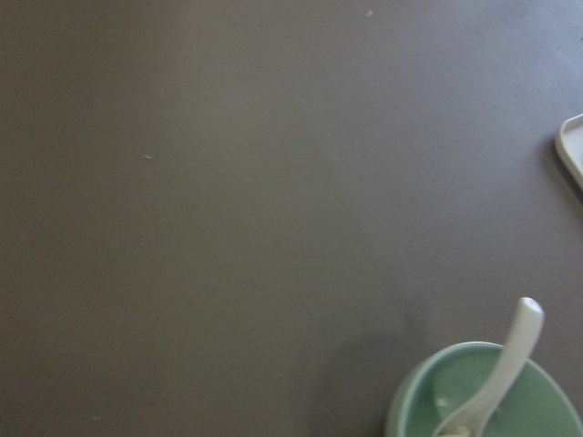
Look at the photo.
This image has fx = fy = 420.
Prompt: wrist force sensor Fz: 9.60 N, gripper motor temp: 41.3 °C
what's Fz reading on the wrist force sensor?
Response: 9.60 N

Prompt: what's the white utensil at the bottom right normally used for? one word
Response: Eating

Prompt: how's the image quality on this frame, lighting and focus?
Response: Dim and a bit blurry

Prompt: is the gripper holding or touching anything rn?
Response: No gripper is visible, and nothing in view looks held or touched by one.

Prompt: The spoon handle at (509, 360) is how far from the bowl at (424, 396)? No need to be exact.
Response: about 6 cm

